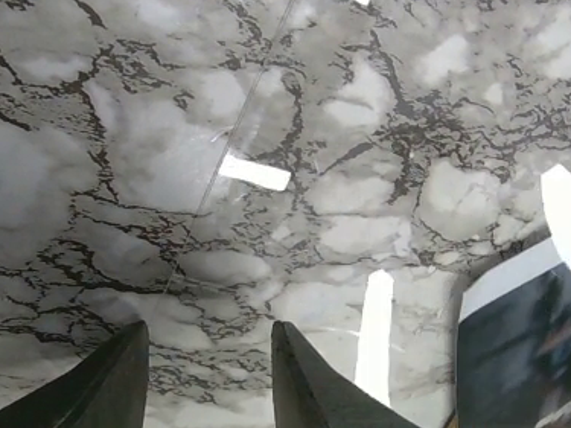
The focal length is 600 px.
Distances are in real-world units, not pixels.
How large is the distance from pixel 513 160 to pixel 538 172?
15 millimetres

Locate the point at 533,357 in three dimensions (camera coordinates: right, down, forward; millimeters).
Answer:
(102, 60, 252)

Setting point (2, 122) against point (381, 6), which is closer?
point (2, 122)

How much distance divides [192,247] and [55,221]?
0.03m

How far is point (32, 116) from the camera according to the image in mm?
107

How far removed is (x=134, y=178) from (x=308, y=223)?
5.0cm

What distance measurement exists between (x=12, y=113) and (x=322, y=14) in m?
0.07

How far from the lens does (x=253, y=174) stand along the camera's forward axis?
0.14 metres

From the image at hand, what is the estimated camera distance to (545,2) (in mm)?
158

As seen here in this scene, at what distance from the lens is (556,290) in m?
0.23

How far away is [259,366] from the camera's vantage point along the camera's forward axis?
0.579 feet

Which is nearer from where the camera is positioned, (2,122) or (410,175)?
(2,122)

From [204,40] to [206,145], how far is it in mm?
22

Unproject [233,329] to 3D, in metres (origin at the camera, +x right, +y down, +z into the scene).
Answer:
(-0.014, 0.032, 0.163)

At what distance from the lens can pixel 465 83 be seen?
0.518 feet

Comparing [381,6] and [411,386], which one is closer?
[381,6]

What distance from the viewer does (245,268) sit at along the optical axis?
6.03 inches

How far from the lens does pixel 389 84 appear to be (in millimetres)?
146

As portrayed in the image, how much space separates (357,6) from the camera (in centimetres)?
13.1

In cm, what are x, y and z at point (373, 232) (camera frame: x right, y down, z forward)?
(2.4, 0.5, 17.0)

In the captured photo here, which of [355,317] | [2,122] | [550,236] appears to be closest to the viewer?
[2,122]

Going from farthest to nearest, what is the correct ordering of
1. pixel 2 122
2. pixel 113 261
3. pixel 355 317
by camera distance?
pixel 355 317 → pixel 113 261 → pixel 2 122

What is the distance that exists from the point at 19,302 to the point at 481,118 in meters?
0.13
